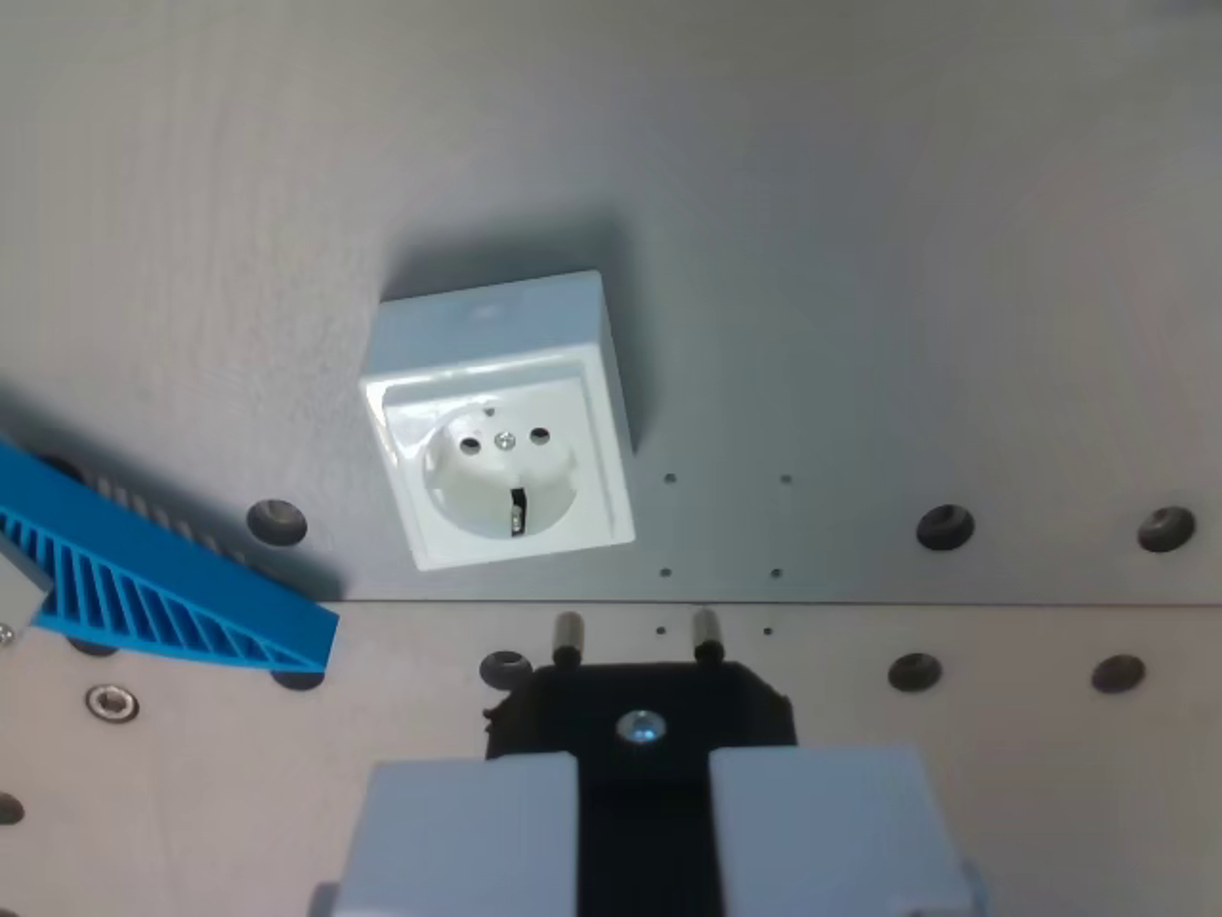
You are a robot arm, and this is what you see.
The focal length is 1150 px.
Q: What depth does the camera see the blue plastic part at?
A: Around 32.2 centimeters.
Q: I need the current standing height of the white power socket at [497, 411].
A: Around 4.8 centimeters.
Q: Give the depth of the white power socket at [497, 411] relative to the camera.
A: Around 28.1 centimeters.
